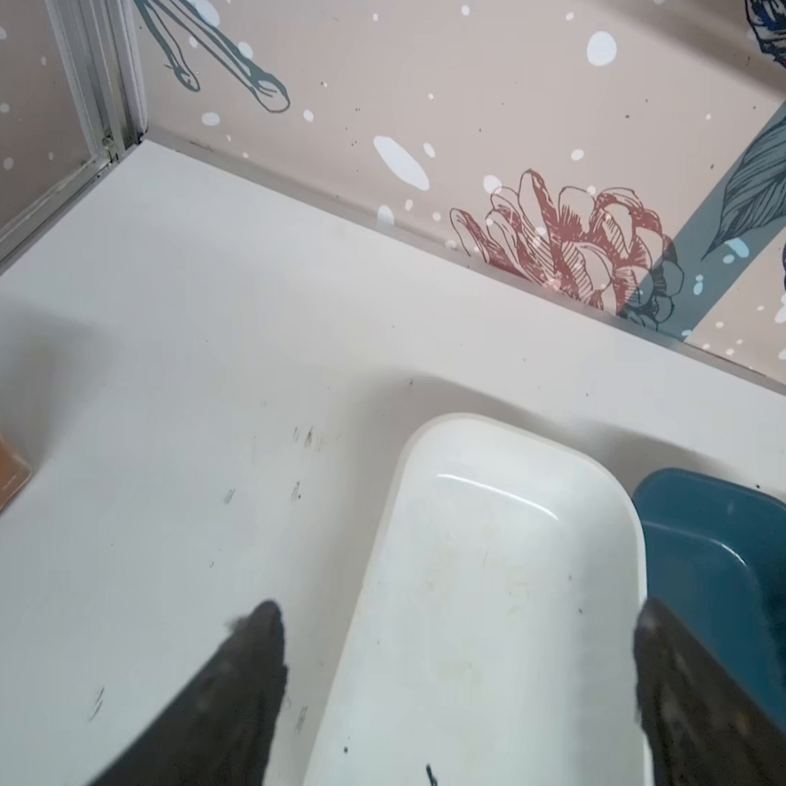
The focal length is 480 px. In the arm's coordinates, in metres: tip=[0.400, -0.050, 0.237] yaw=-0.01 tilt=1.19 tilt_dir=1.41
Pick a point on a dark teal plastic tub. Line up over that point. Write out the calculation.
Dark teal plastic tub: pixel (742, 573)
Spot straight below the gripper: (314, 718)
Error right in the image ≈ 0.317 m
Error up in the image ≈ 0.092 m
Image right, in the arm's axes = (cos(yaw), sin(yaw)) = (cos(-0.01), sin(-0.01)) = (1.000, -0.010)
Image up, in the arm's axes = (-sin(yaw), cos(yaw)) = (0.010, 1.000)
Move = error right * image right + error up * image up = 0.317 * (1.000, -0.010) + 0.092 * (0.010, 1.000) = (0.318, 0.089) m
Target = tip + move = (0.400, -0.050) + (0.318, 0.089) = (0.718, 0.039) m
Length of the move = sqrt(0.318^2 + 0.089^2) = 0.330 m
Lined up before the move (within 0.02 m)? 0.330 >= 0.02, so no
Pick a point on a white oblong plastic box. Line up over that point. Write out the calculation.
White oblong plastic box: pixel (485, 671)
Spot straight below the gripper: (314, 718)
Error right in the image ≈ 0.098 m
Error up in the image ≈ 0.023 m
Image right, in the arm's axes = (cos(yaw), sin(yaw)) = (cos(-0.01), sin(-0.01)) = (1.000, -0.010)
Image up, in the arm's axes = (-sin(yaw), cos(yaw)) = (0.010, 1.000)
Move = error right * image right + error up * image up = 0.098 * (1.000, -0.010) + 0.023 * (0.010, 1.000) = (0.098, 0.022) m
Target = tip + move = (0.400, -0.050) + (0.098, 0.022) = (0.498, -0.028) m
Length of the move = sqrt(0.098^2 + 0.022^2) = 0.100 m
Lined up before the move (within 0.02 m)? 0.100 >= 0.02, so no
